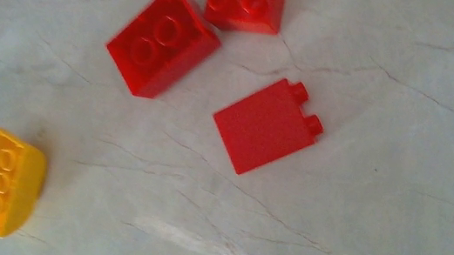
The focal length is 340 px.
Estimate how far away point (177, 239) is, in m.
0.19
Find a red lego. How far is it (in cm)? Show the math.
Pixel: (170, 37)
Edge pixels: (121, 74), (199, 12)
Apparent size = √((199 - 121)² + (74 - 12)²) = 100 px
Real size ≈ 4.9 cm
Distance = focal length · real size / apparent size = 340 · 4.9 / 100 = 16.7 cm
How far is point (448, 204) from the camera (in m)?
0.14
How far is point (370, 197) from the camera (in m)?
0.15
